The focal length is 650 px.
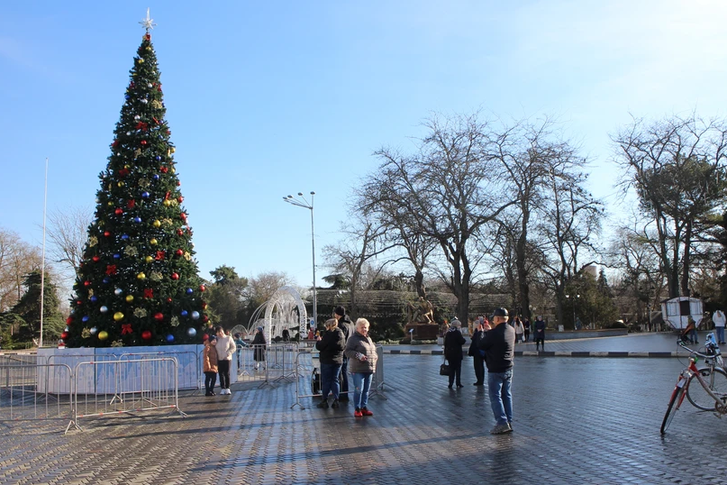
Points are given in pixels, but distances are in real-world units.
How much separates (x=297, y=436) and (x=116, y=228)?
32.4 feet

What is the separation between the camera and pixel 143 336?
16.5 m

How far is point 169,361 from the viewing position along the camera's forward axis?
51.1ft

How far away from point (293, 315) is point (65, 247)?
17974 millimetres

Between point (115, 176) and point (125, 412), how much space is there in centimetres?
728

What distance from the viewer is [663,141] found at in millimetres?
44637

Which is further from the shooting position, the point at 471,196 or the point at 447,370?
the point at 471,196

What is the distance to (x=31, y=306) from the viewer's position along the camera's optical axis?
56482 mm

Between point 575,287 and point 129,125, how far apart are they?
39.6 meters

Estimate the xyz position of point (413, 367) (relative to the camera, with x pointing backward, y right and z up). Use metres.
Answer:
(-22.33, 1.73, -4.28)

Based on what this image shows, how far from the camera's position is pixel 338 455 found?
7904mm

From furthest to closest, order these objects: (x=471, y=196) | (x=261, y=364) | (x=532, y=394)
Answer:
1. (x=471, y=196)
2. (x=261, y=364)
3. (x=532, y=394)

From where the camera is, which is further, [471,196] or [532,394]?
[471,196]

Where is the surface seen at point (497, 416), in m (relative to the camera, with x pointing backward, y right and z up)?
(-8.93, 1.84, -2.39)

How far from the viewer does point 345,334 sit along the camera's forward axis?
1298cm

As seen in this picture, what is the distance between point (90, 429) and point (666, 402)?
970cm

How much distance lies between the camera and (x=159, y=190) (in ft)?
57.2

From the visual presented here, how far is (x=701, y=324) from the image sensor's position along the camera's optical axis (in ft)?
135

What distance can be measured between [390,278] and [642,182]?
2038 centimetres

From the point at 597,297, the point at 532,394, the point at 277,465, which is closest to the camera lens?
the point at 277,465

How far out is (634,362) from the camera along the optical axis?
2096 cm

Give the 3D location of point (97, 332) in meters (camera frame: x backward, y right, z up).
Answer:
(-16.51, -6.70, -2.26)

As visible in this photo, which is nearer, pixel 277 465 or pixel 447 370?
pixel 277 465
